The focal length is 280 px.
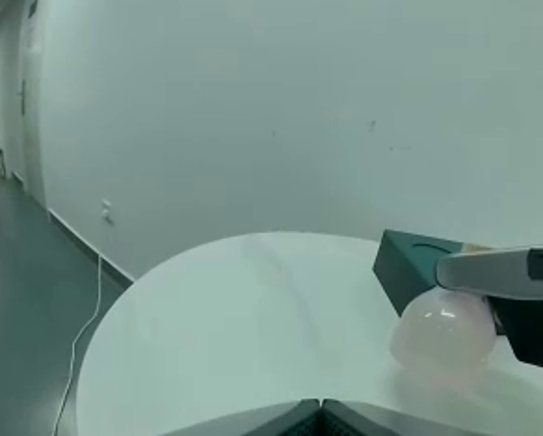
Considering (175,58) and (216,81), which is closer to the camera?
(216,81)

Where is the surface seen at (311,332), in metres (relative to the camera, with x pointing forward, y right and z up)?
(0.275, 0.040, -0.120)

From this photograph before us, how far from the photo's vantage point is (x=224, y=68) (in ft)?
2.511

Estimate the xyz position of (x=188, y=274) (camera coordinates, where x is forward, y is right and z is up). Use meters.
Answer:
(0.354, -0.107, -0.071)

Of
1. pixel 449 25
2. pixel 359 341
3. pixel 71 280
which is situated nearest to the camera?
pixel 359 341

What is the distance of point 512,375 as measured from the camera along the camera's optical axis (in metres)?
0.212

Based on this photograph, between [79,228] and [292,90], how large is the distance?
1764 mm

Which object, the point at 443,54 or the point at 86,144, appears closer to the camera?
the point at 443,54

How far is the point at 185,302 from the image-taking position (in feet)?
0.996

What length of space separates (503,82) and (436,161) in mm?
196

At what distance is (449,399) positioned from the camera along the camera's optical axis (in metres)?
0.192

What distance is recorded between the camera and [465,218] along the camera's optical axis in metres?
0.476

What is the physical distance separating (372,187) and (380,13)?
0.369 metres

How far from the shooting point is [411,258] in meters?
0.311

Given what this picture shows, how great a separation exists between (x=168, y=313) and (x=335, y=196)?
466 millimetres

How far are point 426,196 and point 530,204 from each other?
20.6 cm

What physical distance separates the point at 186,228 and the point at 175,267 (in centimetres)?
66.3

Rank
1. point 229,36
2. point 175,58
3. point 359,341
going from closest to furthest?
point 359,341 → point 229,36 → point 175,58

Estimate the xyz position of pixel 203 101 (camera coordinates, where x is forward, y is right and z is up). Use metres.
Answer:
(0.836, -0.207, 0.350)

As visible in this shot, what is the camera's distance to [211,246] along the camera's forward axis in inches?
17.02

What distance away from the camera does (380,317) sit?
0.996 ft

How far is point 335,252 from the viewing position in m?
0.457
